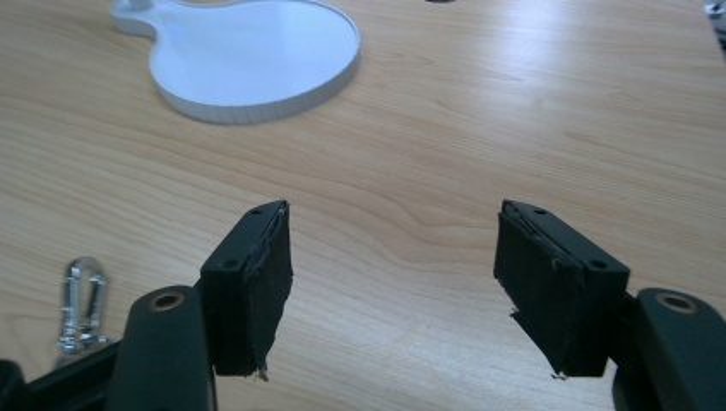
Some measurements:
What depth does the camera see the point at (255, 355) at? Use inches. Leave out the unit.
2.8

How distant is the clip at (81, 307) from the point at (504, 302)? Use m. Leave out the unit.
0.208

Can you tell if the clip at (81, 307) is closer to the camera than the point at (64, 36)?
Yes.

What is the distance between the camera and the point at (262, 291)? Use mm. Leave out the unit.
76

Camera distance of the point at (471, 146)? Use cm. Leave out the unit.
24.9

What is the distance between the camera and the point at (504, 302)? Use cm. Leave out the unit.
18.2

